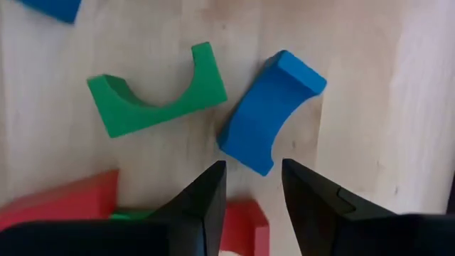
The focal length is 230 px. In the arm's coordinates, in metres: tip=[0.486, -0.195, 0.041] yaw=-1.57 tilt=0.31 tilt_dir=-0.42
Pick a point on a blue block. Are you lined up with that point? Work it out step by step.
Blue block: pixel (288, 82)
Going straight down, the gripper lands at: (246, 163)
Error right in the image ≈ 0.022 m
Error up in the image ≈ 0.042 m
Image right, in the arm's axes = (cos(yaw), sin(yaw)) = (cos(-1.57), sin(-1.57)) = (0.001, -1.000)
Image up, in the arm's axes = (-sin(yaw), cos(yaw)) = (1.000, 0.001)
Move = error right · image right + error up · image up = 0.022 · (0.001, -1.000) + 0.042 · (1.000, 0.001) = (0.042, -0.022) m
Target = tip + move = (0.486, -0.195) + (0.042, -0.022) = (0.528, -0.217) m
Length of the move = √(0.042² + (-0.022)²) = 0.047 m
Lined up (within 0.02 m)? 0.047 ≥ 0.02, so no
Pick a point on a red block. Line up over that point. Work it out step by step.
Red block: pixel (82, 200)
Going straight down, the gripper lands at: (246, 163)
Error right in the image ≈ -0.082 m
Error up in the image ≈ -0.016 m
Image right, in the arm's axes = (cos(yaw), sin(yaw)) = (cos(-1.57), sin(-1.57)) = (0.001, -1.000)
Image up, in the arm's axes = (-sin(yaw), cos(yaw)) = (1.000, 0.001)
Move = error right · image right + error up · image up = -0.082 · (0.001, -1.000) + (-0.016) · (1.000, 0.001) = (-0.016, 0.082) m
Target = tip + move = (0.486, -0.195) + (-0.016, 0.082) = (0.470, -0.113) m
Length of the move = √((-0.016)² + 0.082²) = 0.084 m
Lined up to begin with (within 0.02 m)? 0.084 ≥ 0.02, so no
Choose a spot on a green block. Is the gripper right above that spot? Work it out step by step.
Green block: pixel (129, 114)
Going straight down, the gripper lands at: (246, 163)
Error right in the image ≈ -0.058 m
Error up in the image ≈ 0.026 m
Image right, in the arm's axes = (cos(yaw), sin(yaw)) = (cos(-1.57), sin(-1.57)) = (0.001, -1.000)
Image up, in the arm's axes = (-sin(yaw), cos(yaw)) = (1.000, 0.001)
Move = error right · image right + error up · image up = -0.058 · (0.001, -1.000) + 0.026 · (1.000, 0.001) = (0.026, 0.058) m
Target = tip + move = (0.486, -0.195) + (0.026, 0.058) = (0.512, -0.137) m
Length of the move = √(0.026² + 0.058²) = 0.064 m
Lined up (within 0.02 m)? 0.064 ≥ 0.02, so no
